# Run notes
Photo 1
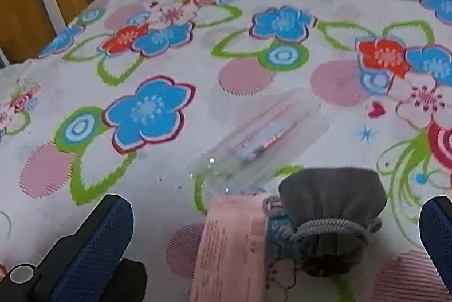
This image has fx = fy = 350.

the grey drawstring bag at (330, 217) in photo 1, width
Approx. 1.9 in
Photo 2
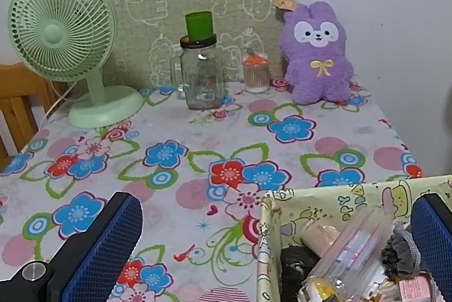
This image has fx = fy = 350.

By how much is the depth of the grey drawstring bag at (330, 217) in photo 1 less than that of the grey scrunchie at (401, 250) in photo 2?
3.1 in
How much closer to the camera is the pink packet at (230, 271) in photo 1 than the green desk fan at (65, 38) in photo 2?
13.5 in
